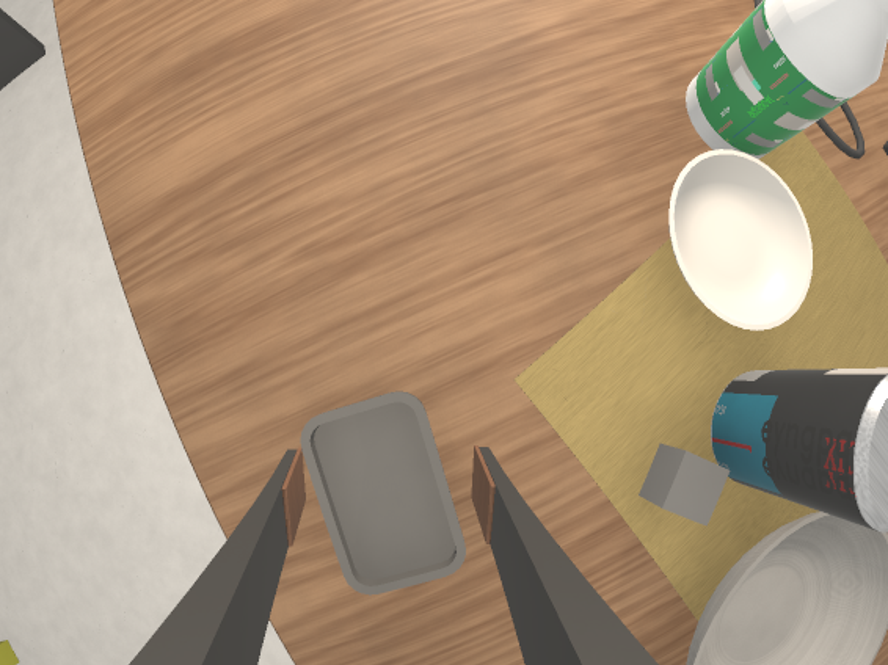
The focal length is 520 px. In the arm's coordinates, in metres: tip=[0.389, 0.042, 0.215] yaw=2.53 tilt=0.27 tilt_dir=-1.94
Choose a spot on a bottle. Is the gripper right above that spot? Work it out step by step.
Bottle: pixel (786, 71)
Spot straight below the gripper: (403, 429)
Error right in the image ≈ 0.185 m
Error up in the image ≈ 0.166 m
Image right, in the arm's axes = (cos(yaw), sin(yaw)) = (cos(2.53), sin(2.53)) = (-0.819, 0.574)
Image up, in the arm's axes = (-sin(yaw), cos(yaw)) = (-0.574, -0.819)
Move = error right × image right + error up × image up = 0.185 × (-0.819, 0.574) + 0.166 × (-0.574, -0.819) = (-0.247, -0.030) m
Target = tip + move = (0.389, 0.042) + (-0.247, -0.030) = (0.142, 0.012) m
Distance to move = √((-0.247)² + (-0.030)²) = 0.249 m
Lined up (within 0.02 m)? 0.249 ≥ 0.02, so no
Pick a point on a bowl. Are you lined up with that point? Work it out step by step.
Bowl: pixel (741, 239)
Spot straight below the gripper: (403, 429)
Error right in the image ≈ 0.199 m
Error up in the image ≈ 0.104 m
Image right, in the arm's axes = (cos(yaw), sin(yaw)) = (cos(2.53), sin(2.53)) = (-0.819, 0.574)
Image up, in the arm's axes = (-sin(yaw), cos(yaw)) = (-0.574, -0.819)
Move = error right × image right + error up × image up = 0.199 × (-0.819, 0.574) + 0.104 × (-0.574, -0.819) = (-0.223, 0.029) m
Target = tip + move = (0.389, 0.042) + (-0.223, 0.029) = (0.166, 0.071) m
Distance to move = √((-0.223)² + 0.029²) = 0.225 m
Lined up (within 0.02 m)? 0.225 ≥ 0.02, so no
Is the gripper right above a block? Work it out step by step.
Block: pixel (684, 483)
Spot straight below the gripper: (403, 429)
Error right in the image ≈ 0.140 m
Error up in the image ≈ -0.027 m
Image right, in the arm's axes = (cos(yaw), sin(yaw)) = (cos(2.53), sin(2.53)) = (-0.819, 0.574)
Image up, in the arm's axes = (-sin(yaw), cos(yaw)) = (-0.574, -0.819)
Move = error right × image right + error up × image up = 0.140 × (-0.819, 0.574) + (-0.027) × (-0.574, -0.819) = (-0.099, 0.102) m
Target = tip + move = (0.389, 0.042) + (-0.099, 0.102) = (0.290, 0.144) m
Distance to move = √((-0.099)² + 0.102²) = 0.142 m
Lined up (within 0.02 m)? 0.142 ≥ 0.02, so no
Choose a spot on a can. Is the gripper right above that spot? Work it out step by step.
Can: pixel (810, 438)
Spot straight below the gripper: (403, 429)
Error right in the image ≈ 0.171 m
Error up in the image ≈ 0.000 m
Image right, in the arm's axes = (cos(yaw), sin(yaw)) = (cos(2.53), sin(2.53)) = (-0.819, 0.574)
Image up, in the arm's axes = (-sin(yaw), cos(yaw)) = (-0.574, -0.819)
Move = error right × image right + error up × image up = 0.171 × (-0.819, 0.574) + 0.000 × (-0.574, -0.819) = (-0.140, 0.098) m
Target = tip + move = (0.389, 0.042) + (-0.140, 0.098) = (0.249, 0.140) m
Distance to move = √((-0.140)² + 0.098²) = 0.171 m
Lined up (within 0.02 m)? 0.171 ≥ 0.02, so no
